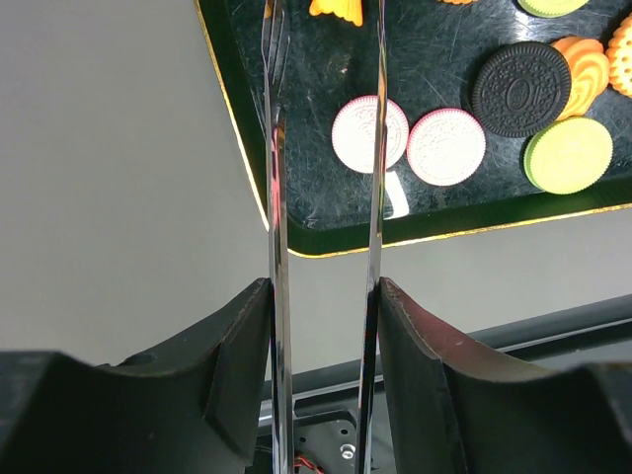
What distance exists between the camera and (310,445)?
1.153 ft

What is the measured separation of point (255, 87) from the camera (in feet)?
0.75

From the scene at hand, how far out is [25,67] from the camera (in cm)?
23.8

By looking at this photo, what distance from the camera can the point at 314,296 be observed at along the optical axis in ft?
0.96

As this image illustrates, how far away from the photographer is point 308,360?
32.2 centimetres

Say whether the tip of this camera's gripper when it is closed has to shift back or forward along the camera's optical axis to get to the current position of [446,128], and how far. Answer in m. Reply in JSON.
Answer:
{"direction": "forward", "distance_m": 0.071}

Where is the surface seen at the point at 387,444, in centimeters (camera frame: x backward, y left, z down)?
(-34.2, -5.9, 18.5)

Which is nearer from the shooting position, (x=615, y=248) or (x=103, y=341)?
(x=615, y=248)

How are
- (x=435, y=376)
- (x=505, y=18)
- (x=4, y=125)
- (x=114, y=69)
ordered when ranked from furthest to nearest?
1. (x=4, y=125)
2. (x=114, y=69)
3. (x=505, y=18)
4. (x=435, y=376)

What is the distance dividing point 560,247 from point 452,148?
10.7cm

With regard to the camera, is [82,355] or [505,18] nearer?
[505,18]

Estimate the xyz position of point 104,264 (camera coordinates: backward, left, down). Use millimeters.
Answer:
(-298, 169, 21)

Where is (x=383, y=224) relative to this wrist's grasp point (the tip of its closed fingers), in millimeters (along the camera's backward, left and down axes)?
(-105, -40, -28)

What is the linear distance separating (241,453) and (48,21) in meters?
0.26

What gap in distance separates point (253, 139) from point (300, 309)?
136 millimetres

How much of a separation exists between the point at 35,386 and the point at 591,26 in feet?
0.87

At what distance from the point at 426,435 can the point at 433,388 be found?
0.043 ft

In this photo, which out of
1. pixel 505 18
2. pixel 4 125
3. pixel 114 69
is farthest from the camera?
pixel 4 125

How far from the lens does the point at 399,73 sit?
21.7 cm

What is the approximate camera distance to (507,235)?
257 millimetres

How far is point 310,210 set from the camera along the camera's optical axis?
26.0 cm

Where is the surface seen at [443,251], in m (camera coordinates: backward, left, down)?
(-0.266, -0.085, 0.009)

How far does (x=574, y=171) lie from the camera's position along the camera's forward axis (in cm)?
22.2

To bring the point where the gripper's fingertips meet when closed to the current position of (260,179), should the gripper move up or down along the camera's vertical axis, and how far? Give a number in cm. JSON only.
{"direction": "up", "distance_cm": 5.5}

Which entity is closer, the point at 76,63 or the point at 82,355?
the point at 76,63

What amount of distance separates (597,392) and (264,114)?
0.23 meters

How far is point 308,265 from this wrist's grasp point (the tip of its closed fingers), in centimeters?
13.3
